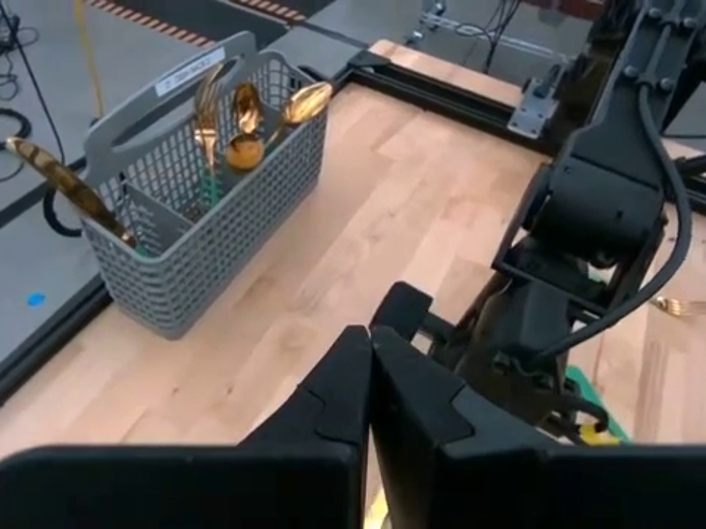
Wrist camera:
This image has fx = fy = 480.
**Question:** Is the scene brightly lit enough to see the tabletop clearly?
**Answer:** Yes, it's well lit

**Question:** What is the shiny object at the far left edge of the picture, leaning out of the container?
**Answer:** A gold-coloured knife

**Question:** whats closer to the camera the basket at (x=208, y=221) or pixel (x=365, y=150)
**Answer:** the basket at (x=208, y=221)

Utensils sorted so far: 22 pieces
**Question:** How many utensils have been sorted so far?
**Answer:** 22 pieces

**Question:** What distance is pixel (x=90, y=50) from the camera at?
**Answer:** 233.1cm

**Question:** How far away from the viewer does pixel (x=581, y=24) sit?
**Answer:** 247.0cm

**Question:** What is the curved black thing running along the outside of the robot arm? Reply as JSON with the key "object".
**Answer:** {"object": "cable"}

